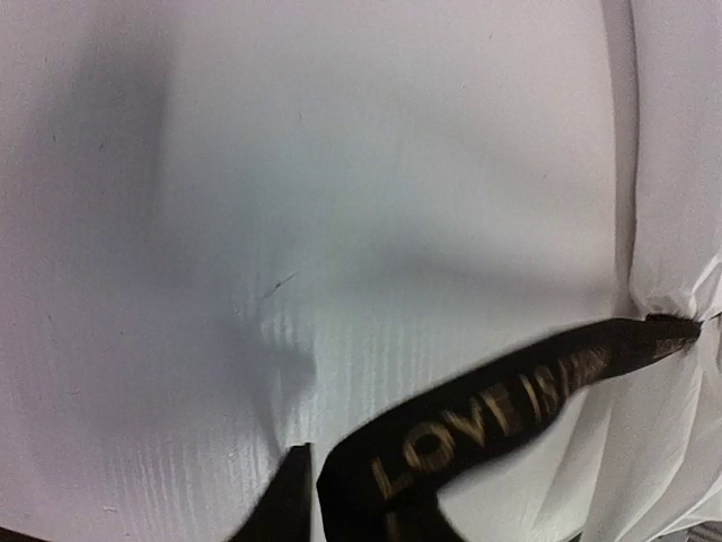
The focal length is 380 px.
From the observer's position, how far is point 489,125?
15.9 cm

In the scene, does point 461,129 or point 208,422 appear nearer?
point 208,422

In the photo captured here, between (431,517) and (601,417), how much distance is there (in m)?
0.229

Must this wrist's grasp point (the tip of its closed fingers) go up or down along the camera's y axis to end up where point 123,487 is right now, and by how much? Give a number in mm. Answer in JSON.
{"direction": "down", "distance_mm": 26}

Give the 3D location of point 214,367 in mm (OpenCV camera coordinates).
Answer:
(-44, 33, 116)

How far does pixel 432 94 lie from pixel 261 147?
75 mm

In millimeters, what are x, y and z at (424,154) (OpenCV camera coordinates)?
(29, -43, 145)

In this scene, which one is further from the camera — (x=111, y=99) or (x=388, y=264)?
(x=388, y=264)

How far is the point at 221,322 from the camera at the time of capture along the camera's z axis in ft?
0.384

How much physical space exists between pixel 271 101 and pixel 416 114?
0.058 m

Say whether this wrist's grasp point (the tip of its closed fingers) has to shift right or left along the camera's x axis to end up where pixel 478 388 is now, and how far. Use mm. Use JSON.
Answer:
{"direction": "right", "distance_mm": 26}

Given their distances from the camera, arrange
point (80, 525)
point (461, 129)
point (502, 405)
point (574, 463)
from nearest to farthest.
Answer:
1. point (502, 405)
2. point (80, 525)
3. point (461, 129)
4. point (574, 463)

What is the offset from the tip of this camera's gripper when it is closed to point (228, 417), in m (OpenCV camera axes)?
(-0.042, 0.000, 0.025)

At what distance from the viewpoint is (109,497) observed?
100mm

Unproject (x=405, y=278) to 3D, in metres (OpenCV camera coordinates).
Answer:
(0.020, 0.005, 0.143)

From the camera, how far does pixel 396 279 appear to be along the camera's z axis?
14.1cm

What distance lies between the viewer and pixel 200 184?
0.370 ft

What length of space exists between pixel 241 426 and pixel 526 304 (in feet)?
0.448

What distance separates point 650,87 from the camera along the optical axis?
0.201 meters

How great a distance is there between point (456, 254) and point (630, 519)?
19.1cm

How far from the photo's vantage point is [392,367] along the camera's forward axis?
14.2 cm

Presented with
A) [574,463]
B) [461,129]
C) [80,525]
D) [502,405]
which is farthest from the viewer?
[574,463]

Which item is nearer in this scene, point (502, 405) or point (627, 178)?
point (502, 405)

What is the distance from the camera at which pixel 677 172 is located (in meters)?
0.180

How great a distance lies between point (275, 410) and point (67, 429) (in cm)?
7.5

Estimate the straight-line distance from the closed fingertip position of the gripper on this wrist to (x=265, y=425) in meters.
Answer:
0.042

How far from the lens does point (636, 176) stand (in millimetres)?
220
